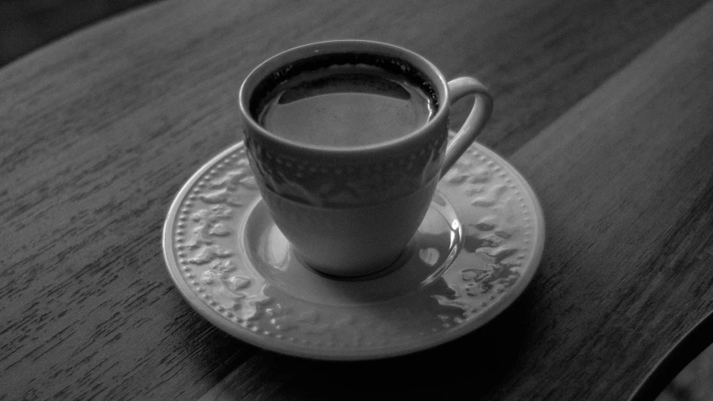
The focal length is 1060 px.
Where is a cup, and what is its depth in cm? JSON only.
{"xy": [357, 165], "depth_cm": 30.9}
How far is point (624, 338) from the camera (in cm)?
32.3
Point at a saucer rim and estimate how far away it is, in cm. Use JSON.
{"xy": [348, 354], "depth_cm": 30.5}
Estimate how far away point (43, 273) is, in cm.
35.7
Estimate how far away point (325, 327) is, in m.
0.318
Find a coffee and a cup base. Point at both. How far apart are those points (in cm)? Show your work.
Coffee: pixel (347, 106), depth: about 35.1 cm
Cup base: pixel (363, 276), depth: about 34.4 cm
Difference across the image: about 5.6 cm
Depth difference = 35.1 - 34.4 = 0.7 cm
Straight-line distance = sqrt(difference across the image^2 + depth difference^2) = sqrt(5.6^2 + 0.7^2) = 5.6 cm
